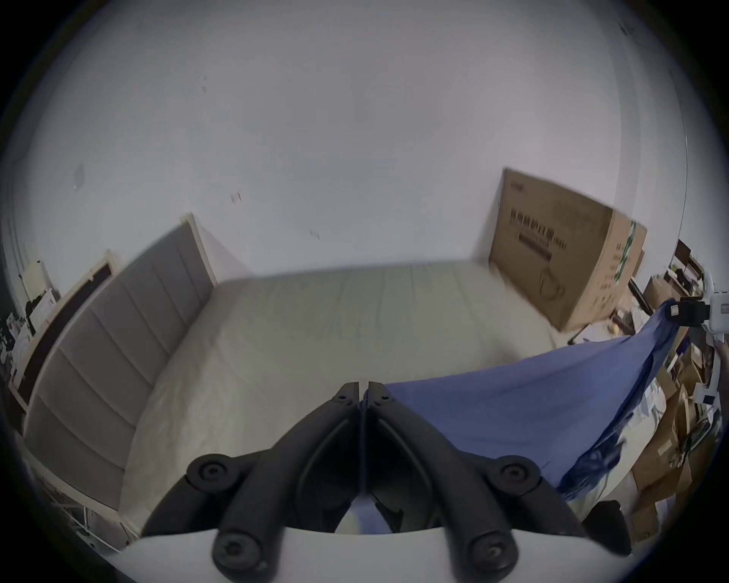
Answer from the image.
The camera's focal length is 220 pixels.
The range from the camera to the point at (391, 343) is 24.7 in.
The scene depth at the point at (270, 244) is 36.7 in.
The distance between the lens and the point at (211, 178) is 28.0 in.
Weighing the point at (360, 370) against the point at (280, 189) for camera distance, the nearer is the point at (360, 370).
